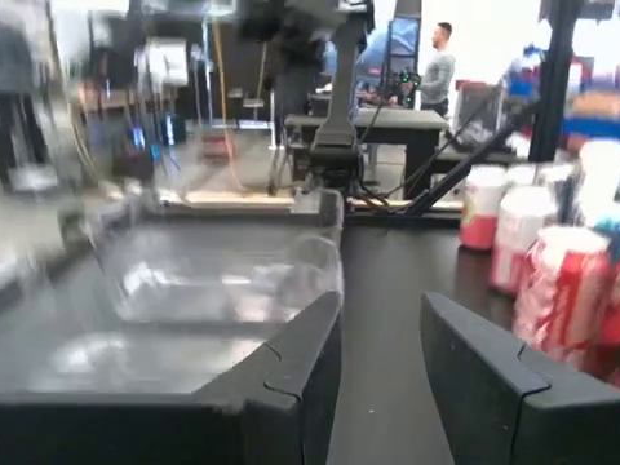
**closer one? pixel [516, 382] / pixel [395, 318]
A. pixel [516, 382] B. pixel [395, 318]**
A

**How long would a straight line from pixel [323, 417] to pixel [305, 292] be?
A. 25.4 cm B. 38.1 cm**
B

**Does pixel [571, 182] appear closer to the camera than pixel [592, 345] in this picture?
A. Yes B. No**
B

**Range to pixel [305, 292]?
A. 45.9 cm B. 94.4 cm**
A

**Checking: how far is pixel [516, 382] from pixel [306, 402]?
A. 3.1 cm B. 5.8 cm**
A

**Say the depth of pixel [323, 417].
A. 14.7 cm B. 7.9 cm**
B

**So how far away from us is pixel [306, 402] in this picture?
A. 2.5 cm B. 4.0 cm C. 6.3 cm**
C

**How far would I have to move to get from pixel [592, 345] to pixel [571, 182] in a straight line?
A. 45.6 cm B. 30.7 cm C. 20.6 cm D. 67.8 cm**
B

